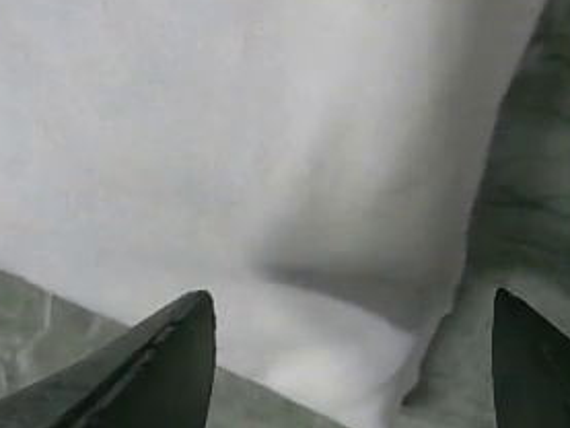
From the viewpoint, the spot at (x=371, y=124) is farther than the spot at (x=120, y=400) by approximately 2.5 centimeters.
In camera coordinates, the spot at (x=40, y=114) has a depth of 16.4 centimeters.
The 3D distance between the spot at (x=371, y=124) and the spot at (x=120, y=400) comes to 5.5 centimeters.
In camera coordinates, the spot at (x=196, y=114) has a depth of 14.3 centimeters.
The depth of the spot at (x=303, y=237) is 14.4 centimeters.
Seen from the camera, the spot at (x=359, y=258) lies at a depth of 14.3 centimeters.
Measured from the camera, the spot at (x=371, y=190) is 13.2 centimeters away.
